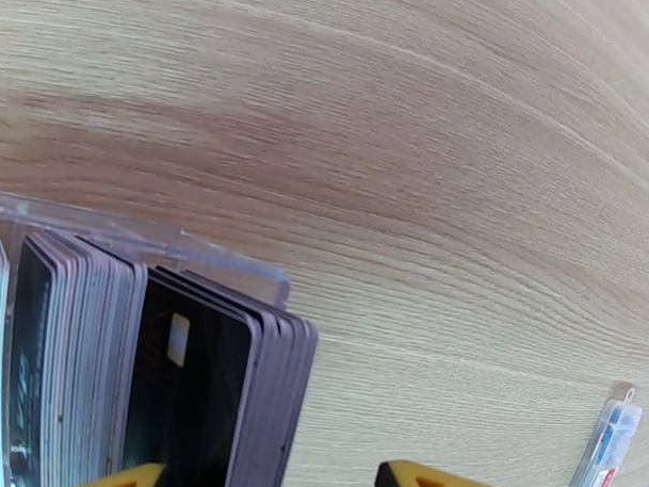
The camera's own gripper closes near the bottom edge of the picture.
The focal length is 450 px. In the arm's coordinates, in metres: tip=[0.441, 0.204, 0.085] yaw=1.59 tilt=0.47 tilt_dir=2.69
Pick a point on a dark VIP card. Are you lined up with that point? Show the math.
Dark VIP card: at (36, 273)
Where the gripper would land: (281, 485)
Offset right in the image ≈ -0.053 m
Offset up in the image ≈ 0.047 m
Image right, in the arm's axes = (cos(yaw), sin(yaw)) = (cos(1.59), sin(1.59)) = (-0.019, 1.000)
Image up, in the arm's axes = (-sin(yaw), cos(yaw)) = (-1.000, -0.019)
Move = offset right × image right + offset up × image up = -0.053 × (-0.019, 1.000) + 0.047 × (-1.000, -0.019) = (-0.046, -0.054) m
Target = tip + move = (0.441, 0.204) + (-0.046, -0.054) = (0.395, 0.150) m
Length of the move = √((-0.046)² + (-0.054)²) = 0.071 m
Lined up (within 0.02 m)? 0.071 ≥ 0.02, so no
